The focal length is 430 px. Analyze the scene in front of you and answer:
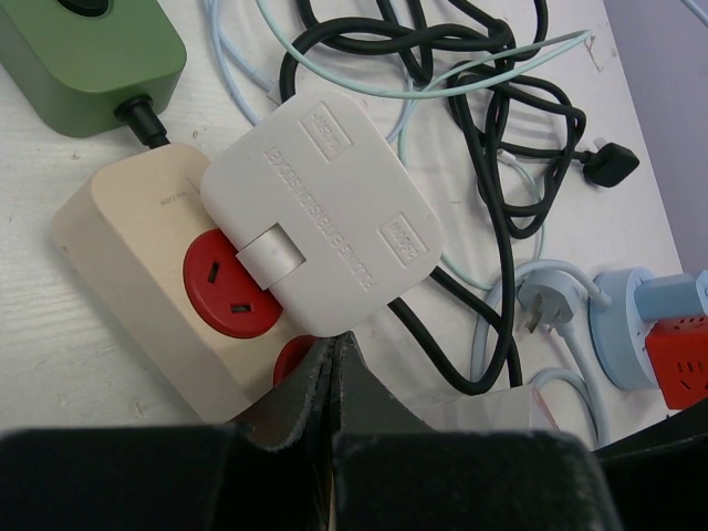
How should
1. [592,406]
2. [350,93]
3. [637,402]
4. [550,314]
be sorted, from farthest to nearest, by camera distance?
1. [637,402]
2. [592,406]
3. [550,314]
4. [350,93]

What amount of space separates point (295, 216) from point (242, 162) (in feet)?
0.070

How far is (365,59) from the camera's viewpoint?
24.1 centimetres

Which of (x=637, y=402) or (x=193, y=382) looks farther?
(x=637, y=402)

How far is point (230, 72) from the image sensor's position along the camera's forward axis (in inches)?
7.42

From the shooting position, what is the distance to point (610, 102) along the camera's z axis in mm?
472

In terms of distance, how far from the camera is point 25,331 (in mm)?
127

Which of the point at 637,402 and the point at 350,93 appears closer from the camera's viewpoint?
the point at 350,93

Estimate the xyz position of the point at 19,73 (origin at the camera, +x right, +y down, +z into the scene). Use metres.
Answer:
(-0.104, -0.059, 0.130)

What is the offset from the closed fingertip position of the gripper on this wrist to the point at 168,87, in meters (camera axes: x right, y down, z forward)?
(-0.059, -0.088, 0.001)

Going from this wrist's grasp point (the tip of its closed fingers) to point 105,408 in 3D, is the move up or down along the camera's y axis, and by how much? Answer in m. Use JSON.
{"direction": "down", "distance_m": 0.020}

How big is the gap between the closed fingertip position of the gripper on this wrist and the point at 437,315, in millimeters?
101

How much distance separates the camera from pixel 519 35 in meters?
0.364

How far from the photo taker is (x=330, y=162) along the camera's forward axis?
12.1 cm

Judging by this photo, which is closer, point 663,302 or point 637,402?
point 663,302

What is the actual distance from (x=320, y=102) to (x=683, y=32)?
0.615 meters

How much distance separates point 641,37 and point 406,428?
0.675 metres

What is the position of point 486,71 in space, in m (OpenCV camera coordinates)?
(0.087, -0.138, 0.299)

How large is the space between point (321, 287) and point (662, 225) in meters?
0.517

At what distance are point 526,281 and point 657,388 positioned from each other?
163mm

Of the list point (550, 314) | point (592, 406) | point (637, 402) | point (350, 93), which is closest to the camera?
point (350, 93)

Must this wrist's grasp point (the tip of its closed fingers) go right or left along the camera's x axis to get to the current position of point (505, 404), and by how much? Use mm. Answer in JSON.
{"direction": "right", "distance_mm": 53}

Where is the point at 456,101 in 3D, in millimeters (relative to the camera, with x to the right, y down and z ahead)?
(57, -101, 259)

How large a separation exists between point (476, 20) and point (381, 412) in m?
0.311

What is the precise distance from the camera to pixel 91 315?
13.8 centimetres

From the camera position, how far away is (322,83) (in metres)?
0.219

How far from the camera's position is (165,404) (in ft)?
0.478
